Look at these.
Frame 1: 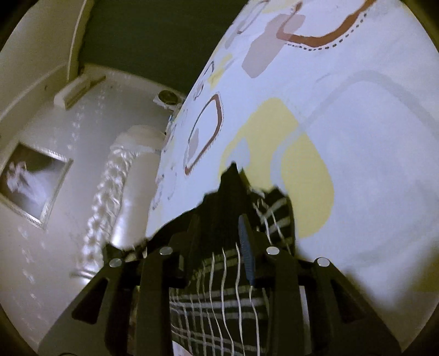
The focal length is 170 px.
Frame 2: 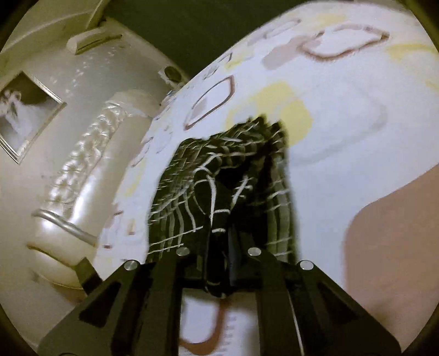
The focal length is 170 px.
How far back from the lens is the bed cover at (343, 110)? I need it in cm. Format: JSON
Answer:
{"result_cm": 16.9}
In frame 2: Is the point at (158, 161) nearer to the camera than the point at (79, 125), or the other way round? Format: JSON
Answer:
{"result": "point at (158, 161)"}
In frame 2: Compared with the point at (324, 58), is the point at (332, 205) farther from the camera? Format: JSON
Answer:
{"result": false}
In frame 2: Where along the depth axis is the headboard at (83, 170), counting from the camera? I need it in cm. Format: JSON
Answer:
{"result_cm": 96.1}
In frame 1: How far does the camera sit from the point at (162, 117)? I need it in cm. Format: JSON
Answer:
{"result_cm": 220.3}
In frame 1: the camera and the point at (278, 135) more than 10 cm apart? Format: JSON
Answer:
{"result": true}
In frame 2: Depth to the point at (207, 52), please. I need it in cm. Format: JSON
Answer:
{"result_cm": 209.2}
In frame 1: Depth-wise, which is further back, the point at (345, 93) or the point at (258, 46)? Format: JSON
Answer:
{"result": "point at (258, 46)"}
